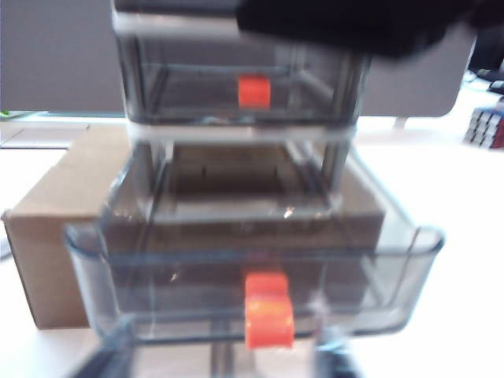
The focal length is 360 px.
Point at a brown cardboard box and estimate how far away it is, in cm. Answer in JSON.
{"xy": [46, 229], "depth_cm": 21.1}
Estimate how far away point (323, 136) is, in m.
0.204
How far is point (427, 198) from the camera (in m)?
0.465
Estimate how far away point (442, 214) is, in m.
0.430
